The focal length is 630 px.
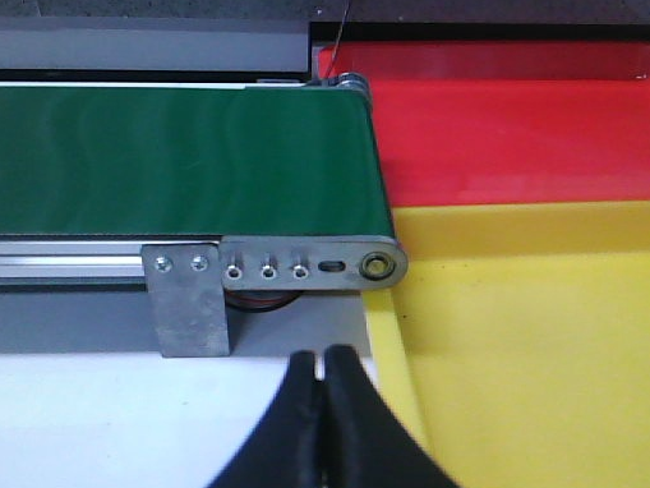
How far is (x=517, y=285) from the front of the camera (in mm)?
349

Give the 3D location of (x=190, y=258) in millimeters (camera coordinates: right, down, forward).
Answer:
(-57, 6, 269)

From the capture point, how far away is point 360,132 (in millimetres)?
346

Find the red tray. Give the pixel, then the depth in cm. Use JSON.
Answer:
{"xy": [526, 127], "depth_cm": 49.8}

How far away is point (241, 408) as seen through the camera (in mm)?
284

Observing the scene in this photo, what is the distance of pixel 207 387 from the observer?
0.29m

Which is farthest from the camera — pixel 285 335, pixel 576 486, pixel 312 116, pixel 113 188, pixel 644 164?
pixel 644 164

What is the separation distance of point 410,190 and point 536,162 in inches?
4.09

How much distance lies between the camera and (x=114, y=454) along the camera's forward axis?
265 mm

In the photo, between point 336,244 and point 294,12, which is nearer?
point 336,244

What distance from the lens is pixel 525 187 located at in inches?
16.87

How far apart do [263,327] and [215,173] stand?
82 millimetres

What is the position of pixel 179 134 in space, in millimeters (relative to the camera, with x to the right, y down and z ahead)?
(-79, -59, 338)

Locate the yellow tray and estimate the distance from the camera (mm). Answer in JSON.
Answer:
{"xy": [552, 371], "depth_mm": 302}

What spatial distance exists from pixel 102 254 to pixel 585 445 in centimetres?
22.0

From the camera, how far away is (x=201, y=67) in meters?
0.56

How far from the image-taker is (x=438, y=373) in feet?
0.98

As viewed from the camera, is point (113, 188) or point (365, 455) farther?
point (113, 188)

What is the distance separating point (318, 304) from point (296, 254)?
2.87 inches
